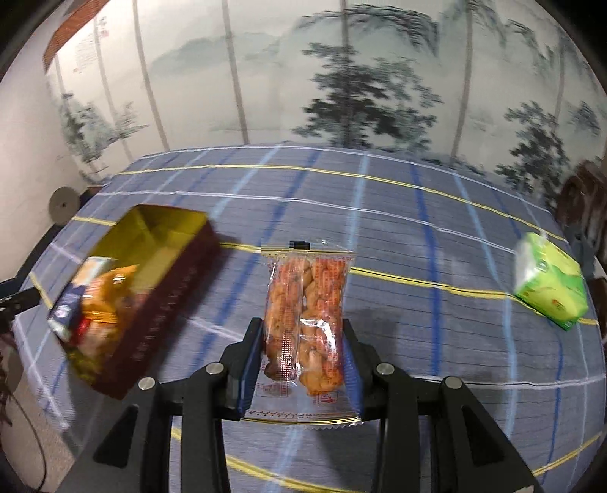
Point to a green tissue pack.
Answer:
(550, 292)

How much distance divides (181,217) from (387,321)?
27.8cm

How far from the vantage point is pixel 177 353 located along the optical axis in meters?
0.192

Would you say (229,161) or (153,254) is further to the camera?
(229,161)

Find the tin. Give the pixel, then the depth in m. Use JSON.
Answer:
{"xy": [167, 303], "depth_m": 0.205}

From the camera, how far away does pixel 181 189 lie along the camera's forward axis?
40.9cm

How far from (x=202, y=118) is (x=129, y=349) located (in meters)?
1.152

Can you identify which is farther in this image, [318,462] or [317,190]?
[317,190]

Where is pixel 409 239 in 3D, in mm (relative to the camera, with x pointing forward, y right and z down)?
(273, 141, -29)

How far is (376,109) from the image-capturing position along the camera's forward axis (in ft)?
2.362

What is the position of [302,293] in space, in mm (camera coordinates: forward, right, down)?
(116, 2, 15)

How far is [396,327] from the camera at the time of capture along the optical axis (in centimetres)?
19.9

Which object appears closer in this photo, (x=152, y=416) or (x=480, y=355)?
(x=152, y=416)

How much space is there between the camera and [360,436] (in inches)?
5.47

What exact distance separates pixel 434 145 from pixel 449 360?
37.41 inches

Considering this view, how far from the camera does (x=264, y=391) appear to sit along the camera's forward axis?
92 mm

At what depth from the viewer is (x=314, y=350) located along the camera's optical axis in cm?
9.9

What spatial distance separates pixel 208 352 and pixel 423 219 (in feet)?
1.049

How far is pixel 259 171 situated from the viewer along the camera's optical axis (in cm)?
41.9
